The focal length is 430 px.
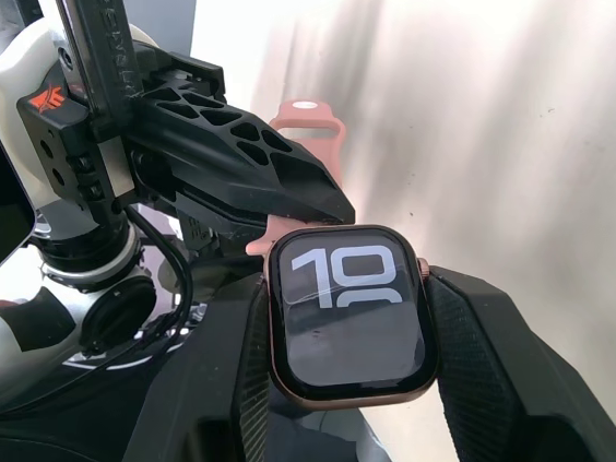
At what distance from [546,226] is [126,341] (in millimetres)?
287

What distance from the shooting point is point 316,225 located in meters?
0.126

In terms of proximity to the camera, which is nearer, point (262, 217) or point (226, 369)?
point (226, 369)

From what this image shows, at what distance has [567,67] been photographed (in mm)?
112

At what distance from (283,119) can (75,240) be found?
179 millimetres

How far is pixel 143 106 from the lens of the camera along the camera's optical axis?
0.408ft

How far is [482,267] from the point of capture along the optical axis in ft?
0.447

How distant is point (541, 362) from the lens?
2.52 inches

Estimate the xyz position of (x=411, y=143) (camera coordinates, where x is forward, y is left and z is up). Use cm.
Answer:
(16.6, -4.0, 3.3)

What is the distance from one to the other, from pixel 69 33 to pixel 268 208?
0.068m

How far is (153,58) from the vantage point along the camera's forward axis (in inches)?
5.57

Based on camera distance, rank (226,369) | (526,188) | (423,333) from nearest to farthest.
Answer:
(226,369)
(423,333)
(526,188)

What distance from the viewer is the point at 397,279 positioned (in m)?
0.097

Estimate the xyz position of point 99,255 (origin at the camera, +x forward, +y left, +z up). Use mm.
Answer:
(280, 136, -16)

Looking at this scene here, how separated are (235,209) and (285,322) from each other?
43 millimetres

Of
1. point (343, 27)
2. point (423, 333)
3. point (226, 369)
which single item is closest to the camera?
point (226, 369)

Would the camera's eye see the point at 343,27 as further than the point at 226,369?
Yes

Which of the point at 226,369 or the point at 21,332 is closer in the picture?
the point at 226,369

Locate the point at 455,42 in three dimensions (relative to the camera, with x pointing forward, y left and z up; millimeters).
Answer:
(149, -51, 65)

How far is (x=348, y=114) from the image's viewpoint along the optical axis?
0.211 m

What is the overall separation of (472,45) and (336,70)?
0.303ft

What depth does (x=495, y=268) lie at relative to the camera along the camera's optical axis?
131mm

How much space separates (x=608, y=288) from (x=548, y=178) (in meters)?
0.032
